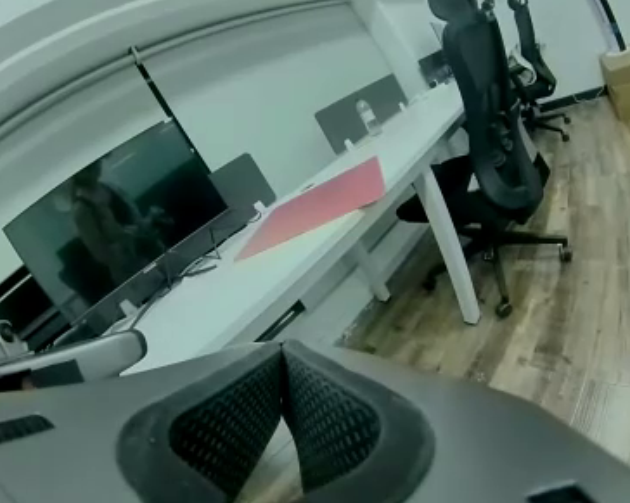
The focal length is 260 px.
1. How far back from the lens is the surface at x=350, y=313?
~142.5 cm
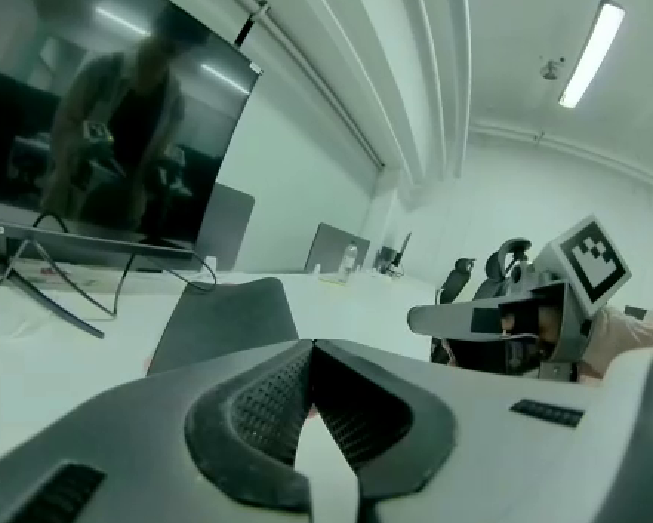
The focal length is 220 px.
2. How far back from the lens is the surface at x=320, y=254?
~106.4 cm
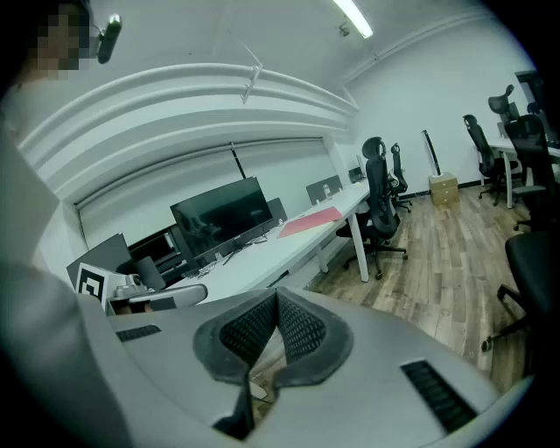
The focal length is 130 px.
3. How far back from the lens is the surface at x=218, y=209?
~81.3 cm
